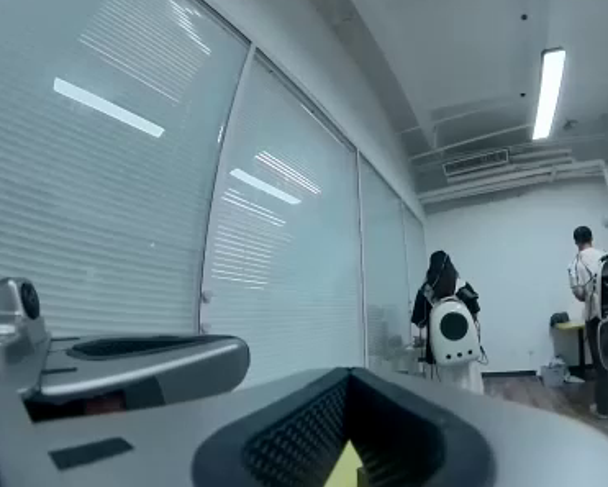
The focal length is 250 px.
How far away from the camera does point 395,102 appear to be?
244.7cm

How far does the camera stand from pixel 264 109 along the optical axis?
3.584 feet

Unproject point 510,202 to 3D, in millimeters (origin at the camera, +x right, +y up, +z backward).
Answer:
(2874, 603, -2707)

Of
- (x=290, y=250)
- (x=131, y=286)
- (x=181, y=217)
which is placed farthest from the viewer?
(x=290, y=250)

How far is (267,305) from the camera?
0.95 m

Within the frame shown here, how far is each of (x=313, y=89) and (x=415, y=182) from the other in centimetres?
237.3

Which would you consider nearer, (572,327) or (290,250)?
(290,250)

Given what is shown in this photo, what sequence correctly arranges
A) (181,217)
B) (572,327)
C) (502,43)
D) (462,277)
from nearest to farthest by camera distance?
(181,217), (502,43), (572,327), (462,277)

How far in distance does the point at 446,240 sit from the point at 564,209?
5.795 ft

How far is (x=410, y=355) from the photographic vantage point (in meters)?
1.93

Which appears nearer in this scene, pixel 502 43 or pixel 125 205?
pixel 125 205

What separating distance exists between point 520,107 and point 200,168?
331.0cm

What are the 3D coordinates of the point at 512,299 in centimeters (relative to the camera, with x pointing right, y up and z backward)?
(268.3, -74.4, -247.3)

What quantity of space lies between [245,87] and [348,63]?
4.843 ft

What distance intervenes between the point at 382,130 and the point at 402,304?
179.6 cm

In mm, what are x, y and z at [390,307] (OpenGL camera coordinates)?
(695, -525, -1879)

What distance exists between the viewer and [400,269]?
220.2 cm

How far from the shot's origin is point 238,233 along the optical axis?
898 mm

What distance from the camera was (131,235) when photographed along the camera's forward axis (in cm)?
62.7

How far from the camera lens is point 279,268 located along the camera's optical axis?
103.0 centimetres

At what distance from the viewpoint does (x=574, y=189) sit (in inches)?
82.68

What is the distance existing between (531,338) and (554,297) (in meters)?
0.62

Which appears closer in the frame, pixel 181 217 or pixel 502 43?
pixel 181 217
